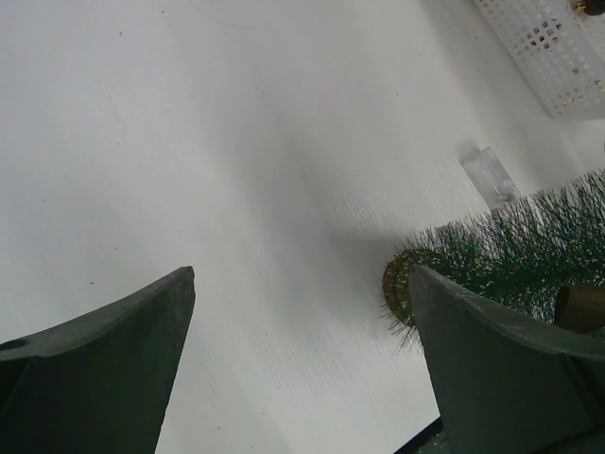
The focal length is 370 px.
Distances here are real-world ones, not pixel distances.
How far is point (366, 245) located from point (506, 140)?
0.241 meters

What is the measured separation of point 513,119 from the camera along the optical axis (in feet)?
1.574

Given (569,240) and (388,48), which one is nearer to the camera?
(569,240)

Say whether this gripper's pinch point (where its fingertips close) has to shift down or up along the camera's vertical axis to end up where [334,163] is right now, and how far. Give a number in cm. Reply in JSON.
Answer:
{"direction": "up", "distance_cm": 9.2}

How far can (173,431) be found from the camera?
34.6 centimetres

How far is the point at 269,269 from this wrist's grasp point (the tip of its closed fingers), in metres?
0.239

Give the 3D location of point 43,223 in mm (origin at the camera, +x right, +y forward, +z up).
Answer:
(-243, 339, 6)

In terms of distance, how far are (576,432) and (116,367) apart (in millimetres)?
95

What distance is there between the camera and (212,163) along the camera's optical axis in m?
0.382

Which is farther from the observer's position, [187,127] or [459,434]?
[187,127]

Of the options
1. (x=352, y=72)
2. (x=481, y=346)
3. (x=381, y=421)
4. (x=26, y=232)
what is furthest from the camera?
(x=352, y=72)

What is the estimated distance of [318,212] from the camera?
0.403m

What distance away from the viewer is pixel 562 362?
6.1 cm

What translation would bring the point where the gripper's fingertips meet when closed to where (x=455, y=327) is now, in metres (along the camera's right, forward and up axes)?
(0.044, -0.045, -0.010)

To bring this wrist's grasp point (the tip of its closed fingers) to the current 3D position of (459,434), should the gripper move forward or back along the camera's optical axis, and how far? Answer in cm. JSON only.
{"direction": "back", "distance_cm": 4.7}

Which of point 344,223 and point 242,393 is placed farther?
point 344,223

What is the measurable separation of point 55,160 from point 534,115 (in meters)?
0.568

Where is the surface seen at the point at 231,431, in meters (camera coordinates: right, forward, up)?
(-0.073, 0.359, -0.197)

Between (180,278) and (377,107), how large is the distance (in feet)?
1.205

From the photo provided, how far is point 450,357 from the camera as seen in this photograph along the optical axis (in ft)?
0.358

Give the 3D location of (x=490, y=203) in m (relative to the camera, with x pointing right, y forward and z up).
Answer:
(0.229, 0.457, 0.032)

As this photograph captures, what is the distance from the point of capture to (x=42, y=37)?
35.6 cm

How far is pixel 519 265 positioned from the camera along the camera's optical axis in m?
0.227

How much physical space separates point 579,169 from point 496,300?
386 millimetres

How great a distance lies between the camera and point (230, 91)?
0.395 meters

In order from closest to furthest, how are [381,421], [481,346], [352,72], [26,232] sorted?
[481,346] < [26,232] < [381,421] < [352,72]

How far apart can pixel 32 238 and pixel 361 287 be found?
32.5cm
